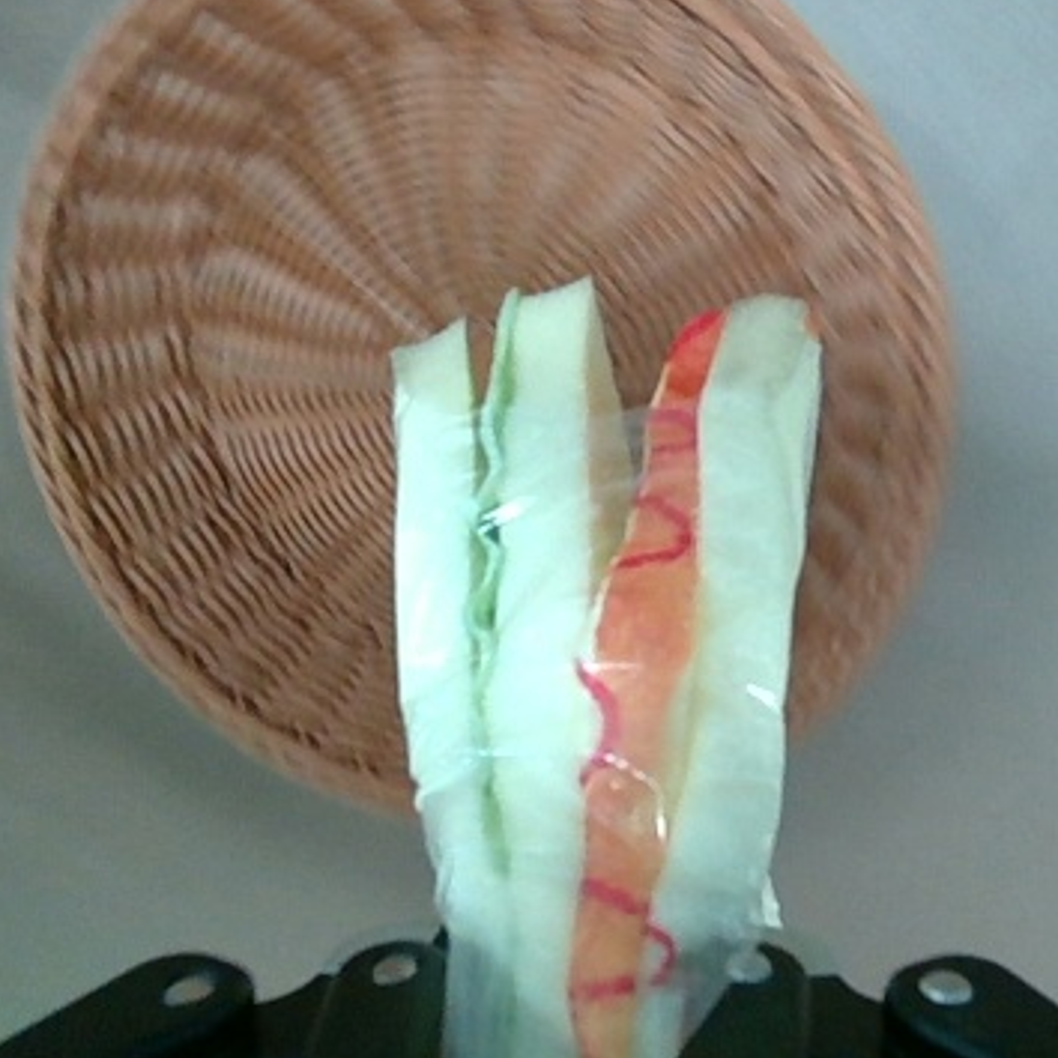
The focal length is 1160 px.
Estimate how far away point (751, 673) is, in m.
0.131
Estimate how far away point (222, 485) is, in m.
0.414
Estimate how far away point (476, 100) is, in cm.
36.4
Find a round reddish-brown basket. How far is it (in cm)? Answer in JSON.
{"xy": [422, 94], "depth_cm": 36.6}
